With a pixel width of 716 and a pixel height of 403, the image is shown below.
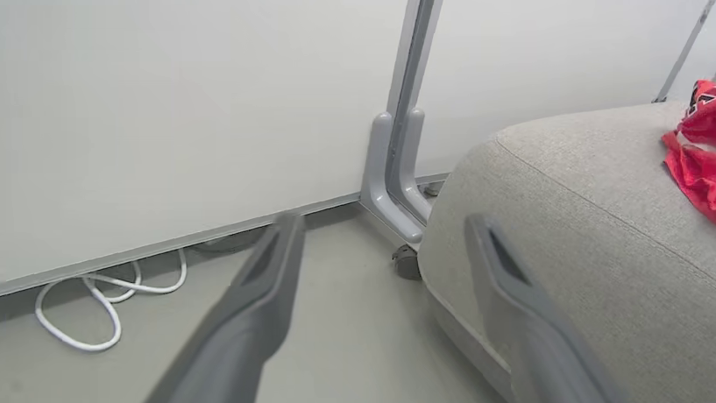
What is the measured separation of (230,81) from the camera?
22.52 inches

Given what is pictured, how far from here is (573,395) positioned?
5.8 centimetres

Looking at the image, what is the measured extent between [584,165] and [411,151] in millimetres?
431

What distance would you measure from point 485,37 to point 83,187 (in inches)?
27.11

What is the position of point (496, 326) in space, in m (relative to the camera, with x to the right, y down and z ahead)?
(0.027, 0.024, 0.082)

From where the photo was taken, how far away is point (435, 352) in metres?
0.648

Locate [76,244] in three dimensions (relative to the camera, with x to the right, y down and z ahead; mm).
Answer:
(-362, 56, 581)

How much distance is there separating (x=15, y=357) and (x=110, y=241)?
17.8cm

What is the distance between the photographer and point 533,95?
97.9 cm

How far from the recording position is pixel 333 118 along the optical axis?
0.700 m

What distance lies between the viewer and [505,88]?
0.903 m

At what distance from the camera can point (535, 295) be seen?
7.6cm

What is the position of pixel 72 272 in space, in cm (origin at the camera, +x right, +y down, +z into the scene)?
(-38.0, 9.4, 60.1)

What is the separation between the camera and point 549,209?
0.417m

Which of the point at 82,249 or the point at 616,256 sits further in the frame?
the point at 82,249

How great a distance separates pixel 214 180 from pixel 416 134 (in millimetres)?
382

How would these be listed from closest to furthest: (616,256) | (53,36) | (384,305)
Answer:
(616,256), (53,36), (384,305)

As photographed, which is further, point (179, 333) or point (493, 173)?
point (179, 333)

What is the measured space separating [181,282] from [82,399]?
0.669 ft

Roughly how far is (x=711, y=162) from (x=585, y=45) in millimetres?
713

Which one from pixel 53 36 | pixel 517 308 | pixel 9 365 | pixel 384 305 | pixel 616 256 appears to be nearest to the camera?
pixel 517 308

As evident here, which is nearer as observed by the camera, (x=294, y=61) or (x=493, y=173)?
(x=493, y=173)

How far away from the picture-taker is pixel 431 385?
599 millimetres
